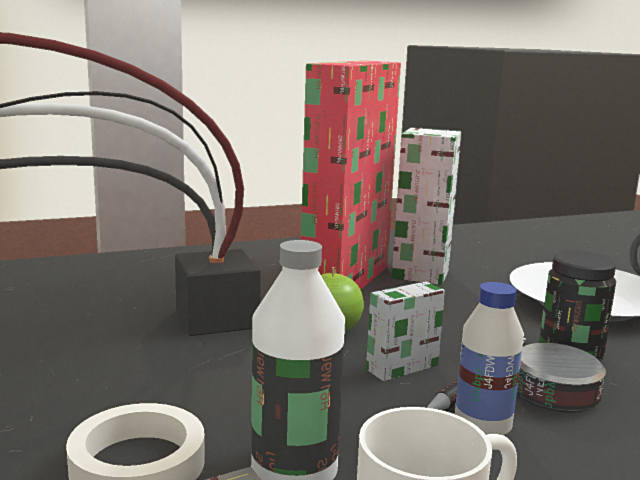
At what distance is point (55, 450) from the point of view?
56.4cm

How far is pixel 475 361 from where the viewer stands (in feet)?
1.95

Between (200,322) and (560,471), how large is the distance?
0.40 m

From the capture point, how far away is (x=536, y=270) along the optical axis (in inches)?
39.00

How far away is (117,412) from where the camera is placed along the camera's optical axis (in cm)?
57.7

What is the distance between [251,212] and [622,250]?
407.5cm

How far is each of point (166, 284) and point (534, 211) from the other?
1.57 meters

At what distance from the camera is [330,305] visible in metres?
0.51

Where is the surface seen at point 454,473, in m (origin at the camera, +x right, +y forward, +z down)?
(0.093, 0.485, 0.161)

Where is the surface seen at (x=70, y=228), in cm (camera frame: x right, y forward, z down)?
(-161.2, 454.6, -7.4)

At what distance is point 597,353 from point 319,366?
1.246 feet

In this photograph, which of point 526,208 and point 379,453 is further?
point 526,208

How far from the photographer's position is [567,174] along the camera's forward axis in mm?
2239

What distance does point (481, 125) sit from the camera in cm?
215.3

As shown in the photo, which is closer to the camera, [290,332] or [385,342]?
[290,332]

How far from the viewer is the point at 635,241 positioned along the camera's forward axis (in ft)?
3.19

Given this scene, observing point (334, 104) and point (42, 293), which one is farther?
point (42, 293)
